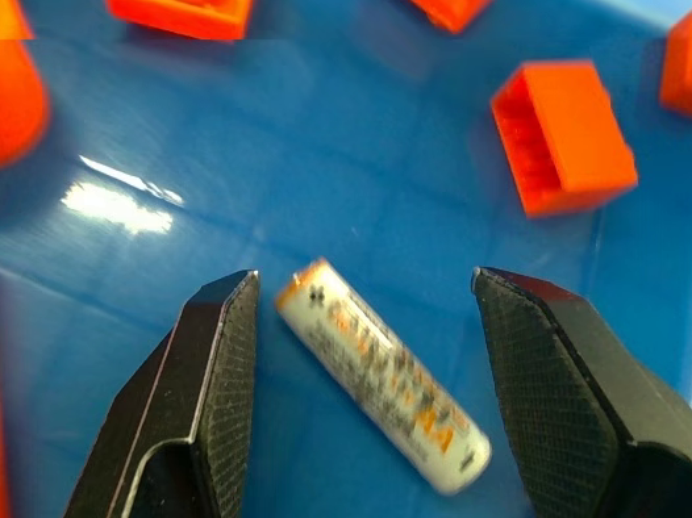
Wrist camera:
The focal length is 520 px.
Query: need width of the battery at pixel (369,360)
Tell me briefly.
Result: I'd estimate 1.4 cm.
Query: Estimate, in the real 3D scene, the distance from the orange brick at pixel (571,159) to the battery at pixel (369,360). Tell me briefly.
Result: Just about 6.5 cm.
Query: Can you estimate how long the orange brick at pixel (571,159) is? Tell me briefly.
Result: I'd guess 3.7 cm.
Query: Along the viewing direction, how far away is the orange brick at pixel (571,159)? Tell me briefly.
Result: The orange brick at pixel (571,159) sits about 11.4 cm away.
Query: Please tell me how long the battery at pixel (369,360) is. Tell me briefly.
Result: close to 5.1 cm
